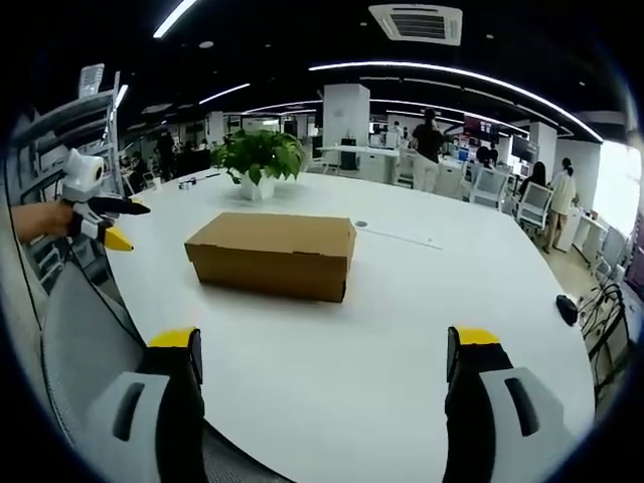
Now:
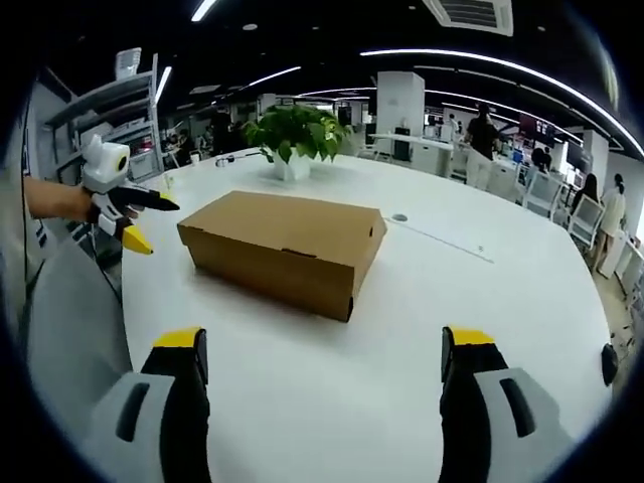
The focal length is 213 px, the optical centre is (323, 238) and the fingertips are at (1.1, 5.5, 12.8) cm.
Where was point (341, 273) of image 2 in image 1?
[337, 263]
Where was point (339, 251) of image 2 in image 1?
[330, 249]
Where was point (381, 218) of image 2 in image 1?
[352, 225]
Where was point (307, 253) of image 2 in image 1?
[312, 252]
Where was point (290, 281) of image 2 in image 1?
[296, 277]
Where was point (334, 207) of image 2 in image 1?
[310, 219]
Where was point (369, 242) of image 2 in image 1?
[349, 241]
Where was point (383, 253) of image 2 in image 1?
[357, 250]
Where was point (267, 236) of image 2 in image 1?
[267, 245]
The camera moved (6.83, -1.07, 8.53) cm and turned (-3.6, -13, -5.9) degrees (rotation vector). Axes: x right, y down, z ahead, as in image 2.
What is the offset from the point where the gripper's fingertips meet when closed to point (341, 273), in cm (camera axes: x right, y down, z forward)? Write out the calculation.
Match in image 1: (337, 263)
Lens distortion: small
Corrected for the turn = (337, 263) rotated by (3.6, 13, 5.9) degrees = (385, 254)
Shift in x = 385 − 341 = 44 px
Pixels from centre = 385 − 323 = 62 px
Depth = (focal length × move right − pixels from centre × move ahead) ÷ shift = (213 × 6.83 − 62 × 8.53) ÷ 44 = (1454.79 − 528.86) ÷ 44 = 925.93 ÷ 44 = 21.0 cm
Right of the camera = (x − centre x) × depth ÷ focal length = (341 − 323) × 21.0 ÷ 213 = 1.8 cm
Down from the camera = (y − centre y) × depth ÷ focal length = (273 − 238) × 21.0 ÷ 213 = 3.5 cm
Offset = (right, down, depth) − fingertips = (1.8, 3.5, 21.0) − (1.1, 5.5, 12.8) = (0.7, -2.0, 8.2) cm
Between the fingers? no
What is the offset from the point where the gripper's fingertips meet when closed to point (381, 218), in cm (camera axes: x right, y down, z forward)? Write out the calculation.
Match in image 1: (352, 225)
Lens distortion: too large to triangulate
Depth ≈ 30.8 cm
Right of the camera ≈ 8.7 cm
Down from the camera ≈ -2.9 cm
Offset = (right, down, depth) − fingertips = (8.7, -2.9, 30.8) − (1.1, 5.5, 12.8) = (7.6, -8.4, 18.0) cm
Between the fingers? no
